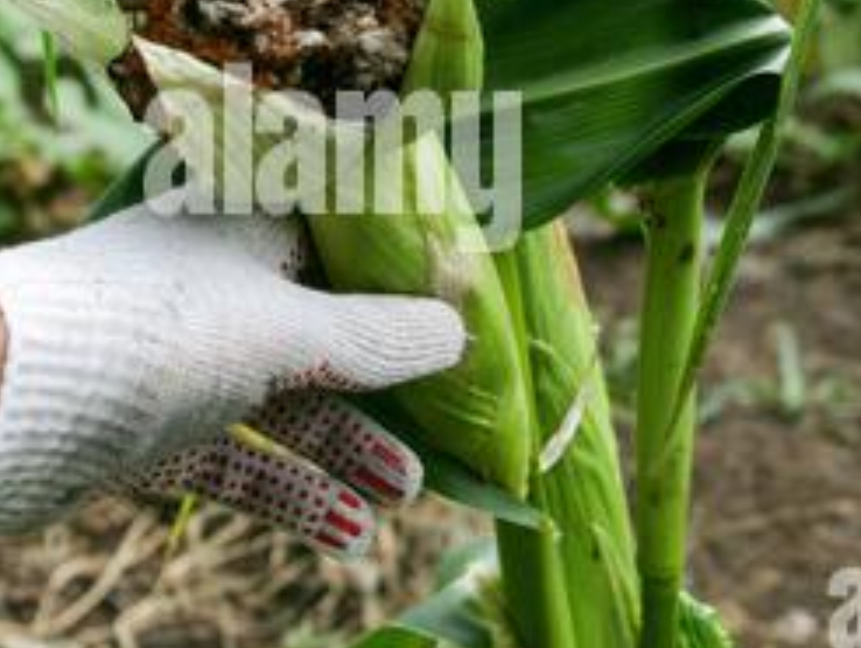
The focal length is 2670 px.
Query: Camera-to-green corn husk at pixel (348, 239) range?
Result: ~34.9 inches
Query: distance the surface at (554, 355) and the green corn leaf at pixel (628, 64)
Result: ~4.4 inches
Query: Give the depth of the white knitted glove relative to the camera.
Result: ~34.0 inches
